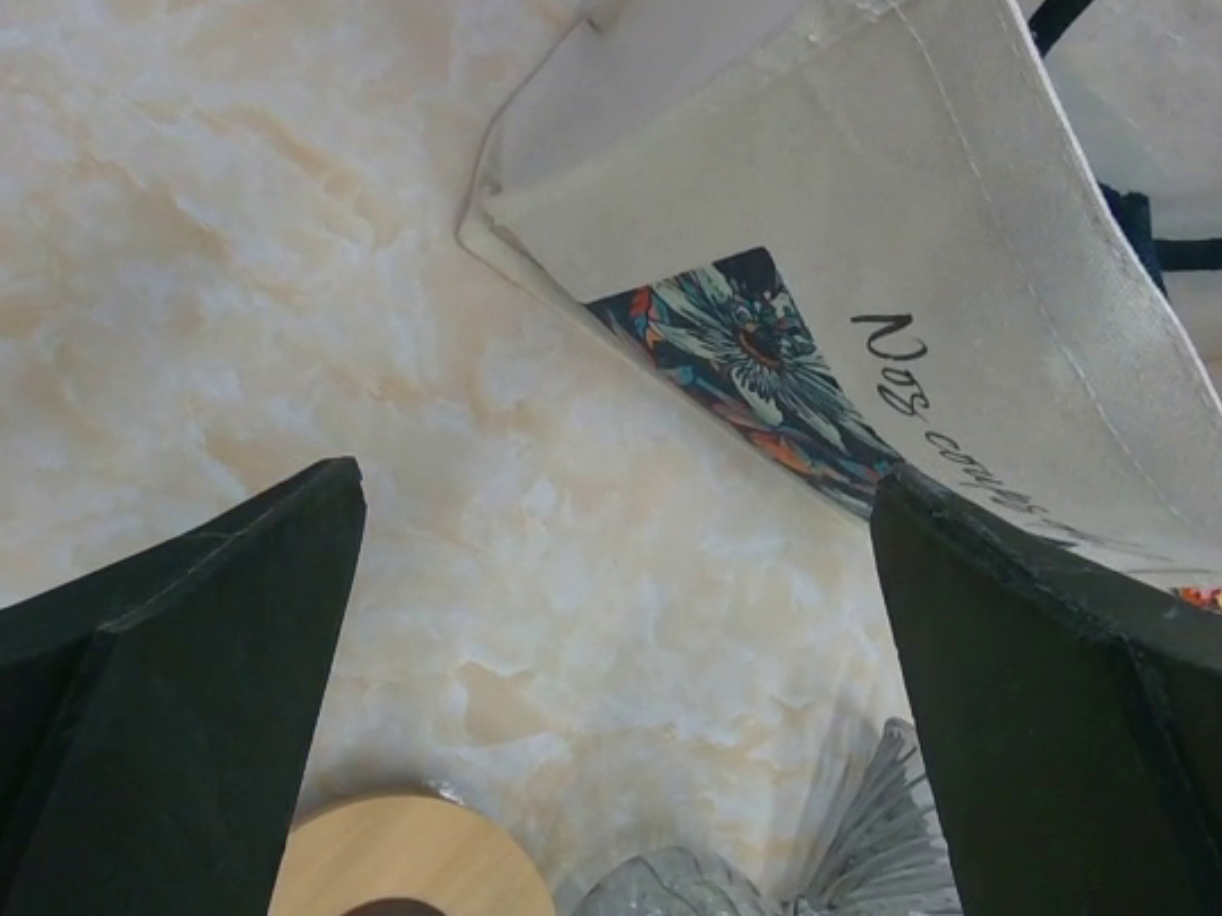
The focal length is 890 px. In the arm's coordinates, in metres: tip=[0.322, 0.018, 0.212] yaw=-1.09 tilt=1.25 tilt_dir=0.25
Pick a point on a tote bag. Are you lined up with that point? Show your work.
Tote bag: at (792, 168)
Where the gripper would land if lowered straight down: (305, 572)
Offset right in the picture ≈ 0.066 m
Offset up in the picture ≈ 0.090 m
Picture right, in the arm's axes = (cos(yaw), sin(yaw)) = (cos(-1.09), sin(-1.09)) = (0.462, -0.887)
Picture up, in the arm's axes = (-sin(yaw), cos(yaw)) = (0.887, 0.462)
Move = offset right × picture right + offset up × picture up = 0.066 × (0.462, -0.887) + 0.090 × (0.887, 0.462) = (0.110, -0.017) m
Target = tip + move = (0.322, 0.018) + (0.110, -0.017) = (0.432, 0.001) m
Length of the move = √(0.110² + (-0.017)²) = 0.111 m
Lined up (within 0.02 m)? 0.111 ≥ 0.02, so no
